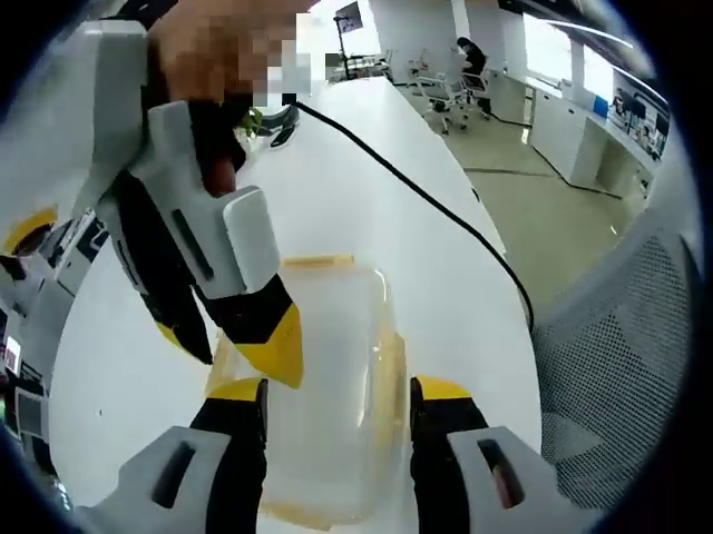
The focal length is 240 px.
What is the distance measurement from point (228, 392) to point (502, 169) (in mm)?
2295

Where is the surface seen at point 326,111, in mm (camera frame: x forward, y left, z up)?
(666, 75, 534)

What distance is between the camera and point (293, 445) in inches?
6.07

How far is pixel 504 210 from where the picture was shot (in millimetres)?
1354

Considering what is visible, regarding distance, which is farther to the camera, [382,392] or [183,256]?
[382,392]

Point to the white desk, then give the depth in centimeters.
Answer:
(369, 167), 37.4 centimeters

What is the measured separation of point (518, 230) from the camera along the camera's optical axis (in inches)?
48.63

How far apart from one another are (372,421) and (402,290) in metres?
0.12

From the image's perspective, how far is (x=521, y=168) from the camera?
1.60 metres

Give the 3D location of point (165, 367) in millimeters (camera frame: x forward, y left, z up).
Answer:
(217, 239, -128)

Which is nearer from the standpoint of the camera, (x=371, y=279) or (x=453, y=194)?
(x=371, y=279)

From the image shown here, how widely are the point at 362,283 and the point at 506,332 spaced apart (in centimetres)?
15.2

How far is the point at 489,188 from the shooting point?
59.39 inches

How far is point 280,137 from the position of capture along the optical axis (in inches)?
21.95

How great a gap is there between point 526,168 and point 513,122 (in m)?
1.37

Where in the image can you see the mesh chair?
(624, 367)

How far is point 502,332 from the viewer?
6.97 inches

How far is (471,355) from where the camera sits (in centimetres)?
17.3

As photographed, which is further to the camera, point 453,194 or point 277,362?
point 453,194
